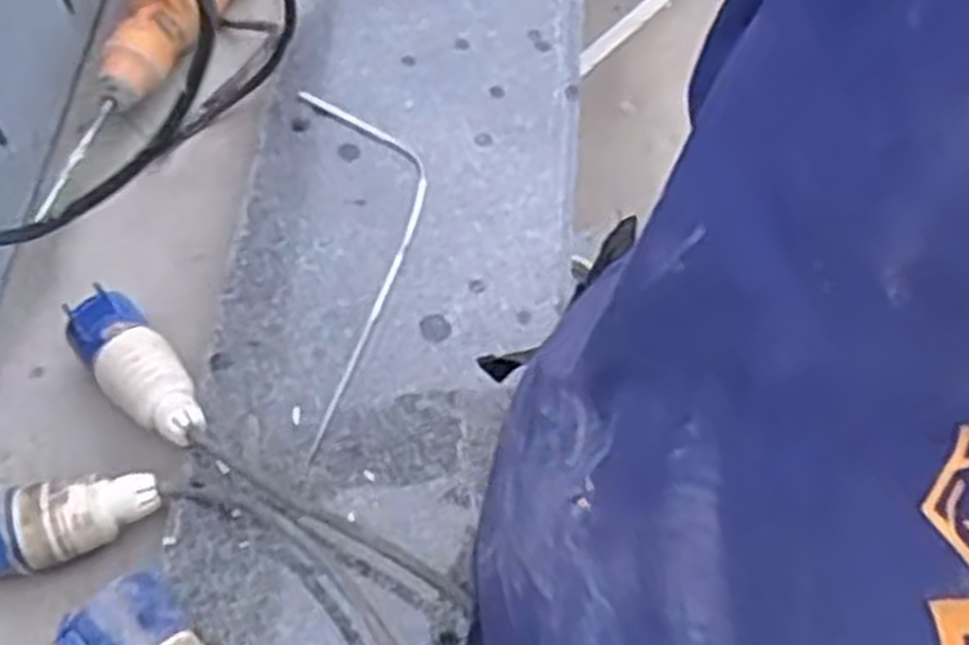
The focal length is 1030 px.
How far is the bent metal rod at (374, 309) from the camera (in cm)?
68.4
